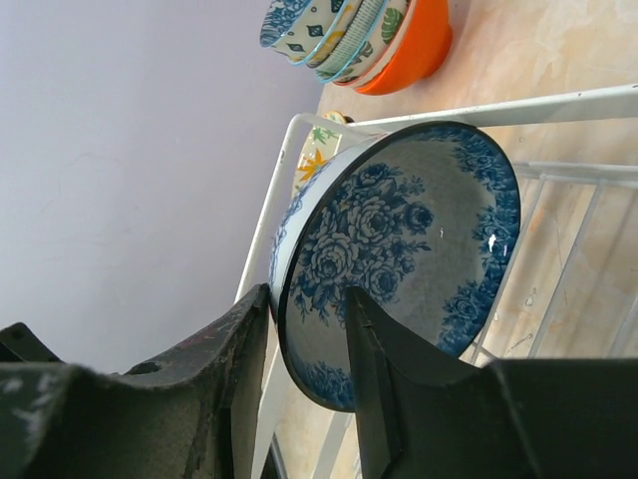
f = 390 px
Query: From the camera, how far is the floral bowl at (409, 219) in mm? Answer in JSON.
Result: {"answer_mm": 190}
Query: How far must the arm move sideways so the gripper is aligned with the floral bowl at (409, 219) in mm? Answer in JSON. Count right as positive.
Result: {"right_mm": 48}
